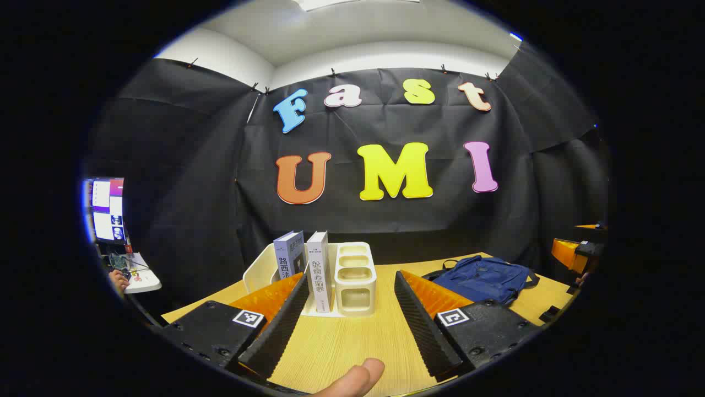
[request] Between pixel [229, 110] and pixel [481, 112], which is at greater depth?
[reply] Pixel [229, 110]
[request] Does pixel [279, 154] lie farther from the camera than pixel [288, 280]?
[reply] Yes
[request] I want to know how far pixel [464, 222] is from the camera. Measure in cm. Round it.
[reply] Approximately 71 centimetres
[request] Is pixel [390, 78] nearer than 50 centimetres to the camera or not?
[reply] No
